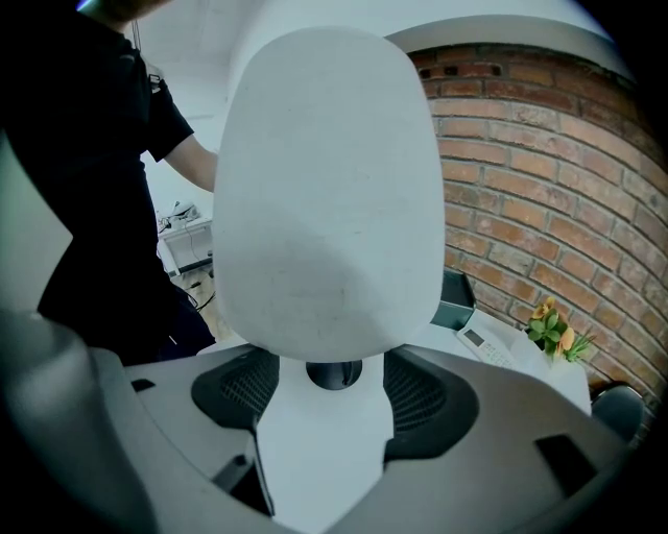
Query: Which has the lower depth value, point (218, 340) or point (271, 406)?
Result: point (271, 406)
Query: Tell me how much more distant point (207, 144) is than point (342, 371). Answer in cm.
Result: about 129 centimeters
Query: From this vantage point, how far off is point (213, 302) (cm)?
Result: about 144 centimeters
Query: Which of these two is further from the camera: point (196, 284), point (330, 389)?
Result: point (196, 284)
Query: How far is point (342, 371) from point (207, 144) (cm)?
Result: about 284 centimeters
